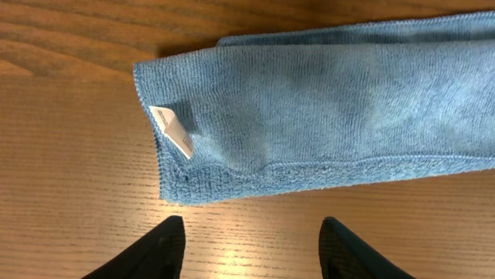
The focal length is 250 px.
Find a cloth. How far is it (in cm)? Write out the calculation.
Position in the image: (351, 105)
Edge pixels: (312, 30), (331, 186)
Size in pixels = sqrt((331 - 312)^2 + (186 - 30)^2) = 157 px
Actual size: about 10.9 cm
Depth = focal length * actual size / size in pixels = 250 * 10.9 / 157 = 17.4 cm
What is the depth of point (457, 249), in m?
0.208
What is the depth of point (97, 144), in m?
0.182
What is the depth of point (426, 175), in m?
0.179
